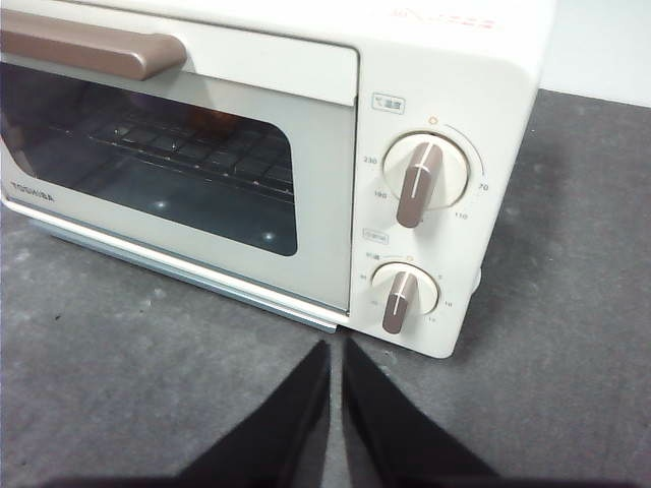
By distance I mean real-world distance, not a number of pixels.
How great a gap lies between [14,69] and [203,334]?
200mm

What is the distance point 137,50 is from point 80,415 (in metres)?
0.21

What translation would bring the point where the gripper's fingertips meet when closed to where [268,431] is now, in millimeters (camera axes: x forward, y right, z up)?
(-46, -12, -2)

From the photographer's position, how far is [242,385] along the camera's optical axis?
0.29 metres

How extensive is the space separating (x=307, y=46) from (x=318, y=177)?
62 millimetres

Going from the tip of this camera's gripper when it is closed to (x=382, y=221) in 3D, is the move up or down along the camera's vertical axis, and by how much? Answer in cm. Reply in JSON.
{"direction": "up", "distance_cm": 4.0}

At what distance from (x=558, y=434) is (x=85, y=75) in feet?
1.08

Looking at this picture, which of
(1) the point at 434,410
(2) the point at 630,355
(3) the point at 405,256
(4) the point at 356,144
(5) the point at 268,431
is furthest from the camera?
(2) the point at 630,355

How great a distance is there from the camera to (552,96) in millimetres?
588

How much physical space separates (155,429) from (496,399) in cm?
20.4

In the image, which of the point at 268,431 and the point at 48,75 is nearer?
the point at 268,431

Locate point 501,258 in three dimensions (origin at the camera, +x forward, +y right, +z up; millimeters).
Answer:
(372, 136, -13)

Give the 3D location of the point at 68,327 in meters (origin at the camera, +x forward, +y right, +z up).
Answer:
(0.317, -0.182, -0.059)

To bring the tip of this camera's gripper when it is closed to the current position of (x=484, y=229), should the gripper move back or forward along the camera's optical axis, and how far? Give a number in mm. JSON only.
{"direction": "forward", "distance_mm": 76}

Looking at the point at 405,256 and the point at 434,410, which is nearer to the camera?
the point at 405,256

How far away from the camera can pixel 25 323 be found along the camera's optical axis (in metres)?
0.32

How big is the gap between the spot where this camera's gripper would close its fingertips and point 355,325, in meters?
0.16

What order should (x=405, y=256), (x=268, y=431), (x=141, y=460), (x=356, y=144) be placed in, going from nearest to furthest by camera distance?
(x=268, y=431), (x=356, y=144), (x=405, y=256), (x=141, y=460)

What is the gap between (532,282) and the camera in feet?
1.16

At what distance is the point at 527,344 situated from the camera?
312mm

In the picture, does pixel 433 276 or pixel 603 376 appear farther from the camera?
pixel 603 376

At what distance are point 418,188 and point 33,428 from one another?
25.7 centimetres

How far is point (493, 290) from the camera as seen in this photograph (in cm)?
34.7

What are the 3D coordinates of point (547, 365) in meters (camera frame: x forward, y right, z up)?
(0.300, 0.139, -0.080)

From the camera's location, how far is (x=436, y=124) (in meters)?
0.18

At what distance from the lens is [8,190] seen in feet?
1.16

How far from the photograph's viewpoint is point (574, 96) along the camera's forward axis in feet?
1.93
